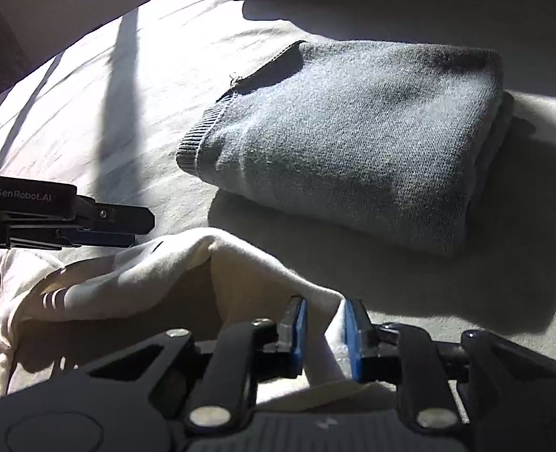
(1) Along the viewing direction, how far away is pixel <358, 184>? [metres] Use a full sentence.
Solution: Pixel <358, 184> is at a depth of 0.191m.
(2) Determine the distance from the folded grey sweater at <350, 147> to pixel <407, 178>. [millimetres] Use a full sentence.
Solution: Between the folded grey sweater at <350, 147> and pixel <407, 178>, the distance is 37mm.
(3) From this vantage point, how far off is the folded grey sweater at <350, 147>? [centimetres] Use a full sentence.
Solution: Measured from the camera, the folded grey sweater at <350, 147> is 19.8cm away.
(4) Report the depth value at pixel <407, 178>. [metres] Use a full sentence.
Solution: The range from the camera to pixel <407, 178> is 0.176m.
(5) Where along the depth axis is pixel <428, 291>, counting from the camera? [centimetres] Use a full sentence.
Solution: The camera sees pixel <428, 291> at a depth of 18.1cm.
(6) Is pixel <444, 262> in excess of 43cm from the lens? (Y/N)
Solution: N.
